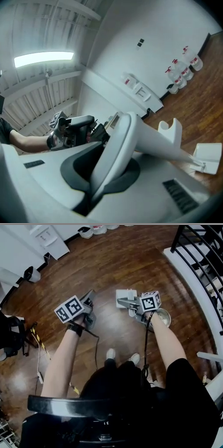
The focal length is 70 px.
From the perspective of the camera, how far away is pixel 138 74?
1.565m

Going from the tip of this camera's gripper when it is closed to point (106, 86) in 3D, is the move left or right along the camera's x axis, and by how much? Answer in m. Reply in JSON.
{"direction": "left", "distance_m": 0.121}

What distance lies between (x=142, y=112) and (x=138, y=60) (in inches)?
55.01

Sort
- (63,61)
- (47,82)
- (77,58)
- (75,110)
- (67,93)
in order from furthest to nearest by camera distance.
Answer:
(75,110), (67,93), (77,58), (63,61), (47,82)

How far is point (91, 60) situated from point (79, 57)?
0.563 metres

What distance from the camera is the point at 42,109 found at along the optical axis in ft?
5.843

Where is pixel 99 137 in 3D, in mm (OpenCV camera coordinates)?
(-237, 556, 1334)

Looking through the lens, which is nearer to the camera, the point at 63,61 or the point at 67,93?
the point at 63,61

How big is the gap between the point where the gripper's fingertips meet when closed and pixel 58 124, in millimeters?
163

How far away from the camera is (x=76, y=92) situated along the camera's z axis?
2.912 metres

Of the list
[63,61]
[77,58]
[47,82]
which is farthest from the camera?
[77,58]

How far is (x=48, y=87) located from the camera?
3.984 feet

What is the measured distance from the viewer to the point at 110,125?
319.4 cm

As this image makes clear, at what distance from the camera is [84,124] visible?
19.3 centimetres

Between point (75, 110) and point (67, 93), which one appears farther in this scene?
point (75, 110)

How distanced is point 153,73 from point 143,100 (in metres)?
0.728

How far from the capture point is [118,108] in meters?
2.172

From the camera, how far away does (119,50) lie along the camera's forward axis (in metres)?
1.368

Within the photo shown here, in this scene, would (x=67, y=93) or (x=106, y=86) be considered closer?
(x=106, y=86)

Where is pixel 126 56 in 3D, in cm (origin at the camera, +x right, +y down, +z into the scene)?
(43.7, -142.8, 141.2)

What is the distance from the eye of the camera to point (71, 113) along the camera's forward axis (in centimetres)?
408.5

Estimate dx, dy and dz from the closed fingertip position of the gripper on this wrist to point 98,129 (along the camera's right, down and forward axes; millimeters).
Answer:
(-250, 330, 1220)

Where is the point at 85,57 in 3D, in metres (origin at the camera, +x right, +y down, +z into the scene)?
(-0.861, -1.888, 1.768)

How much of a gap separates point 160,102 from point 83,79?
261.2 centimetres

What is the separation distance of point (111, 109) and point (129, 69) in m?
1.537

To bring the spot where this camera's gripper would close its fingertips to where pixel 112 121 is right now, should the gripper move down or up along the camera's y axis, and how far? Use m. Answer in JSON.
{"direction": "down", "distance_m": 0.295}

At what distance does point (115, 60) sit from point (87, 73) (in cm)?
102.8
